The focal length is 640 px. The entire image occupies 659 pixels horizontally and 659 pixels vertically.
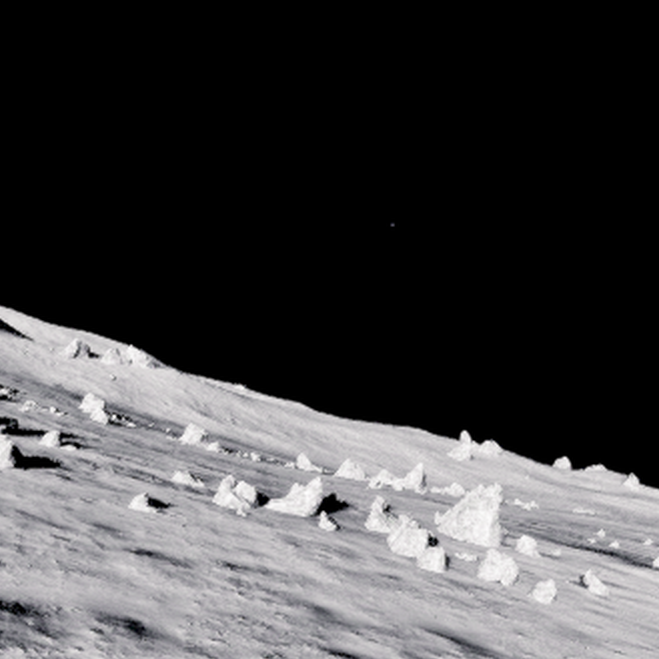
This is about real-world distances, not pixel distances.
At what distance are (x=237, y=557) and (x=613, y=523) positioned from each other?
21.5 metres

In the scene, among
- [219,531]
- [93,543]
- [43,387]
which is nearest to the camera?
[93,543]

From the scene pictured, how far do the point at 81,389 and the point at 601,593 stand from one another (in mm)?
62785

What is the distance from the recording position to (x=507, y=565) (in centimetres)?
1160

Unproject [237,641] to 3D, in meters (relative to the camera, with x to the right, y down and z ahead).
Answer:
(-0.92, 3.27, 6.58)

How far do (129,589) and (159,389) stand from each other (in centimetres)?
7262

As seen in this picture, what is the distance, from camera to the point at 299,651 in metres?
6.61

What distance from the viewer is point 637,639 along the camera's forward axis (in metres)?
9.49

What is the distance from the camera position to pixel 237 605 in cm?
773

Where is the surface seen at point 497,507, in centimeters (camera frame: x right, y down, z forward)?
(429, 457, 1548)

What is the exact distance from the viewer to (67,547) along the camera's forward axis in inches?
347

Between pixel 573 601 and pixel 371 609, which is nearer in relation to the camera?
pixel 371 609

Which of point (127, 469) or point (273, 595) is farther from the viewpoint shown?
point (127, 469)

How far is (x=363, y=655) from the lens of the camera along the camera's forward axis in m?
6.81

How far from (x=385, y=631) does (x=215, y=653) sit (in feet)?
8.17

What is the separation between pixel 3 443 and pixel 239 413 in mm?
67360

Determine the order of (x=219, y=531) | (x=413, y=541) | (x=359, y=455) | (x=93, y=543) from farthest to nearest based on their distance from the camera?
(x=359, y=455)
(x=413, y=541)
(x=219, y=531)
(x=93, y=543)

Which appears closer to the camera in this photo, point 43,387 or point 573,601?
point 573,601

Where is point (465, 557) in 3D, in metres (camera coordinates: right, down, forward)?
(2.93, 4.91, 13.04)

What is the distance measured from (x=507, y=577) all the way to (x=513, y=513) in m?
13.0

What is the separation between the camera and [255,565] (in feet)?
32.0

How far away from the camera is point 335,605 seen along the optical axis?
8455mm

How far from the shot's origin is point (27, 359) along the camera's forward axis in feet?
250
